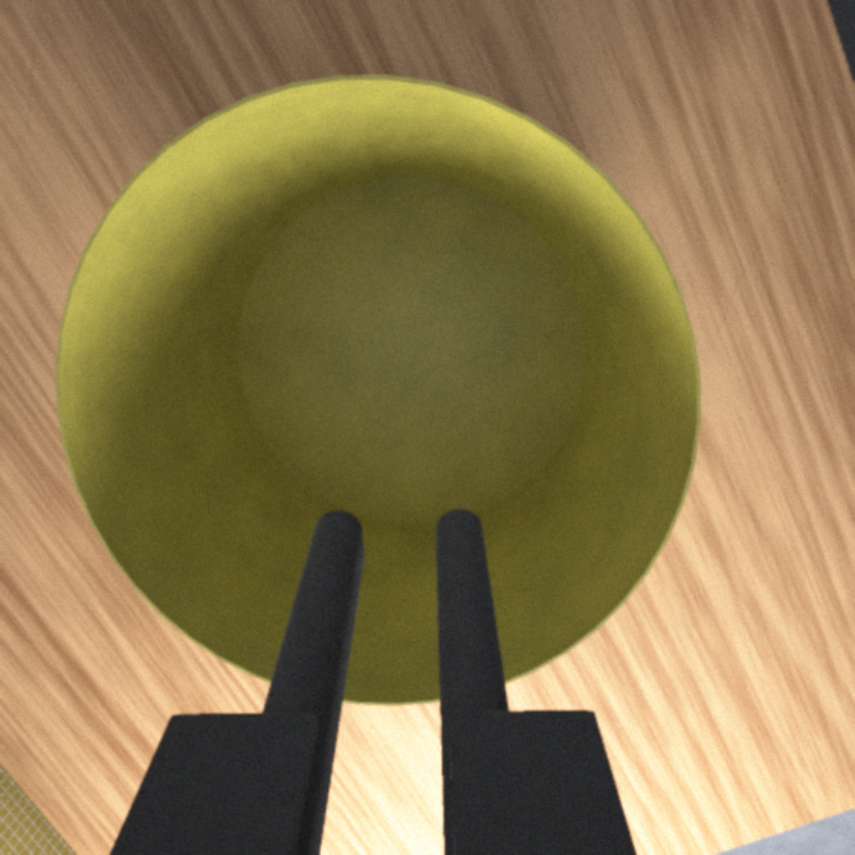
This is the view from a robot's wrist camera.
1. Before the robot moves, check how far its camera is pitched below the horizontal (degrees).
75
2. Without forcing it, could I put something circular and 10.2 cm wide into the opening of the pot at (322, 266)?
Yes.
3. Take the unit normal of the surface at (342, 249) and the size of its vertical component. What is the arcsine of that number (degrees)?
90
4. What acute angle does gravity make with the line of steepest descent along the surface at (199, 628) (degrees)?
0
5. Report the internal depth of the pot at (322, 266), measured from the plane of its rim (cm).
16.2
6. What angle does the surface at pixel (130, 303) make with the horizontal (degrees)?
90
